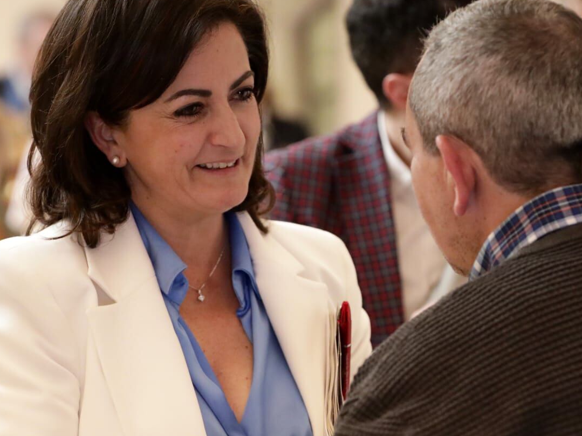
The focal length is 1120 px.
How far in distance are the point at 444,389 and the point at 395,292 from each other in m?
1.38

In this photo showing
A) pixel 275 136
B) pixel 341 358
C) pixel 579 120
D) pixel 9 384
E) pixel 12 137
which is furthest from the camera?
pixel 275 136

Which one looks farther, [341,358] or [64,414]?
[341,358]

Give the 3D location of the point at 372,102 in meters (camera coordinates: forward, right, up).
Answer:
(9.82, 0.72, 1.02)

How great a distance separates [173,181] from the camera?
1999 mm

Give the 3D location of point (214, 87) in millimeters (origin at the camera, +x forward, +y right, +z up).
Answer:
(1973, -134, 230)

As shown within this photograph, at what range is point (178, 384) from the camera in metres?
1.87

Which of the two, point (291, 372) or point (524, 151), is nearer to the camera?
point (524, 151)

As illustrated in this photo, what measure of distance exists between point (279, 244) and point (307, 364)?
11.3 inches

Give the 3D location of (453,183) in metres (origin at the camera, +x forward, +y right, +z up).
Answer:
(1.46, 0.21, 0.05)

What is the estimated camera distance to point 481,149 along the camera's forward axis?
141 centimetres

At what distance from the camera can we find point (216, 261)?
7.10 ft

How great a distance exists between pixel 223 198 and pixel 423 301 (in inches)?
34.6

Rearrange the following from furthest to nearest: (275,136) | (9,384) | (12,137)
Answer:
(275,136) → (12,137) → (9,384)

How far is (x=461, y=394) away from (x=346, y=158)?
1562mm

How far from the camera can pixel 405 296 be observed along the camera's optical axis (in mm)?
2726

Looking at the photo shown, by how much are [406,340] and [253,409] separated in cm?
66

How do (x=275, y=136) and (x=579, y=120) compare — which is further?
(x=275, y=136)

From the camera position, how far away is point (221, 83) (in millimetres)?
1984

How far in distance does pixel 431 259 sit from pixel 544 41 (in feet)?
4.50

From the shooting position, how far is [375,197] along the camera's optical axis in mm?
2718

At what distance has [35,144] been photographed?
6.75 feet

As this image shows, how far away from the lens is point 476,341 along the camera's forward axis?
1302 millimetres
